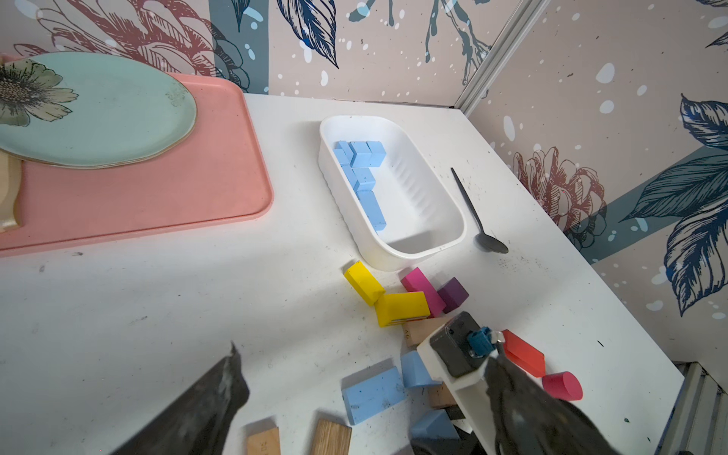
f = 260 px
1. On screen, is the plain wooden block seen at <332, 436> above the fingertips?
No.
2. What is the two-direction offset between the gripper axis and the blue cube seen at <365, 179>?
The gripper should go 5 millimetres right and 33 millimetres down.
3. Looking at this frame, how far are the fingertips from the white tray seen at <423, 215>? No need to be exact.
357 millimetres.
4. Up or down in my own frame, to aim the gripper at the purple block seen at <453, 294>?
It's down.
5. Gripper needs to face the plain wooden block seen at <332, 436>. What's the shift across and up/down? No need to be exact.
Move 26 millimetres left and 166 millimetres down.
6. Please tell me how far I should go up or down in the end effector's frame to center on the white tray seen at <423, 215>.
The gripper should go 98 millimetres down.
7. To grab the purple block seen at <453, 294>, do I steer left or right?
Confirmed: right.
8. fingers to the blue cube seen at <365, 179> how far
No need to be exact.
316 millimetres in a straight line.
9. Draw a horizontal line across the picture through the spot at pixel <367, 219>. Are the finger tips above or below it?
In the picture, the finger tips are below the spot at pixel <367, 219>.
